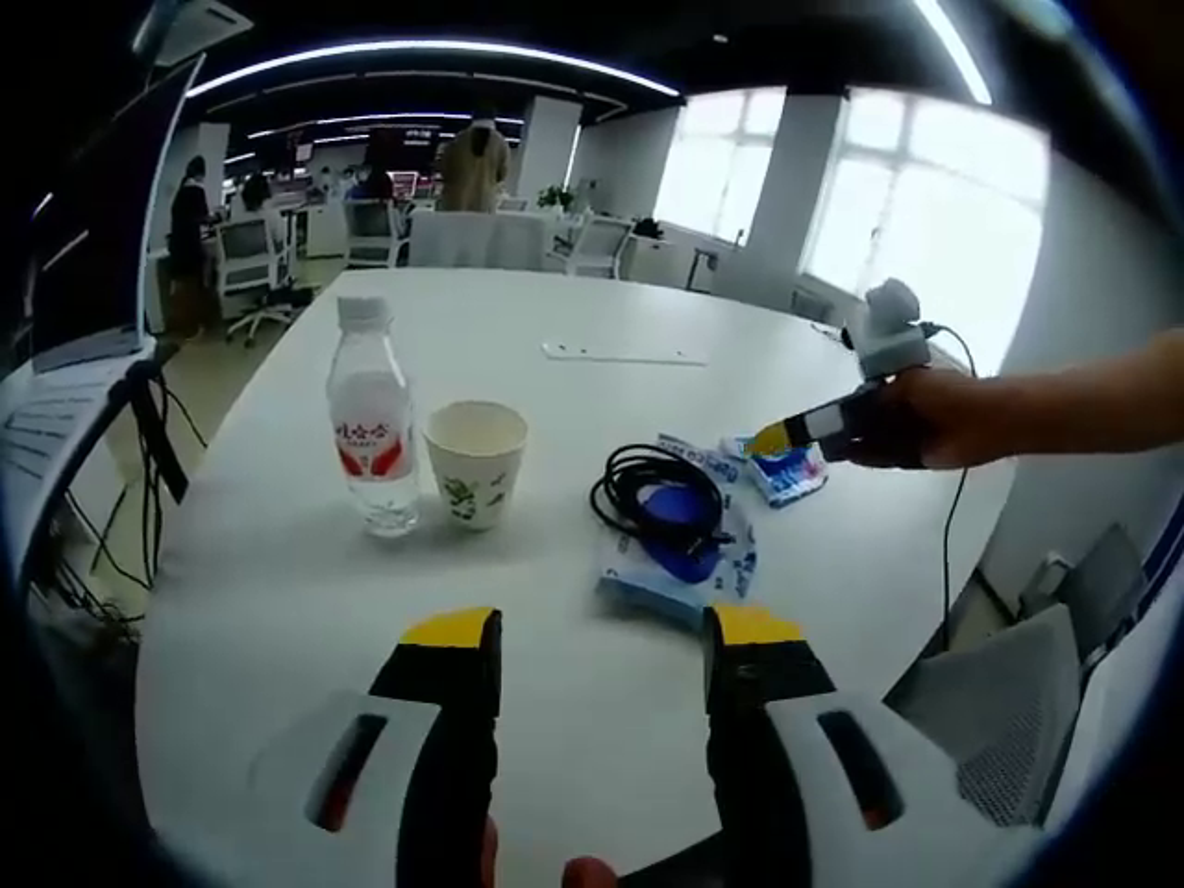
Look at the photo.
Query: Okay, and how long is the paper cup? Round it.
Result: 9 centimetres
